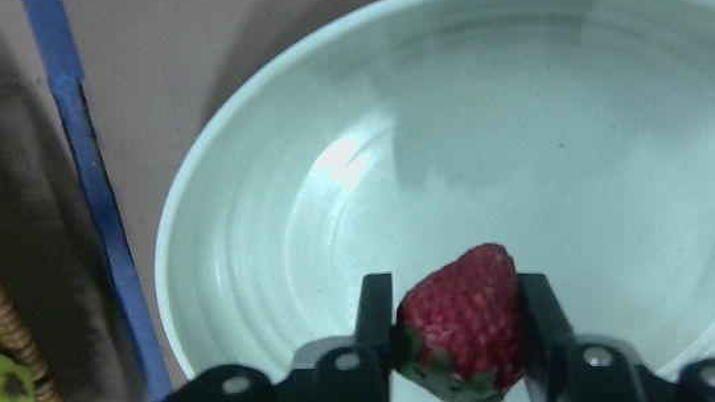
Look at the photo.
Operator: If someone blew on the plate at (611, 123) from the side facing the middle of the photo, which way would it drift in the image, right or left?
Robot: right
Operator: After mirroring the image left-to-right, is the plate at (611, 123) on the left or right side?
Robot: left
